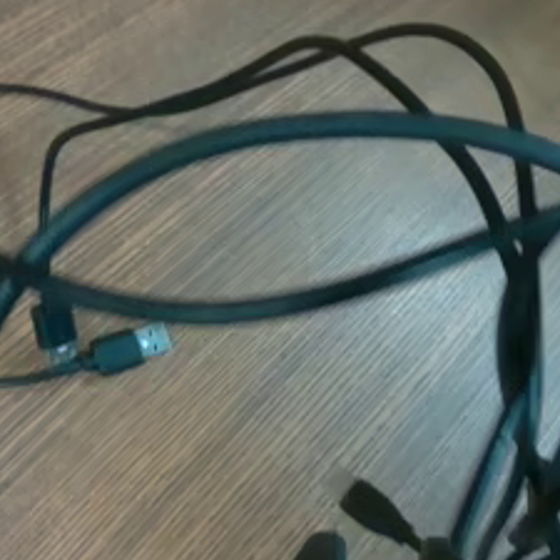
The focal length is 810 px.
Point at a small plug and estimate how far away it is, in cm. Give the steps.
Location: (125, 347)
Endpoints: (86, 360), (170, 339)
Apparent span = √((170 - 86)² + (360 - 339)²) = 87 px
Actual span ≈ 3.3 cm
Distance from the camera = focal length · actual span / apparent span = 810 · 3.3 / 87 = 30.7 cm
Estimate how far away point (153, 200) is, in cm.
34.5
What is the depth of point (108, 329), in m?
0.320
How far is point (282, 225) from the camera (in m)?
0.368
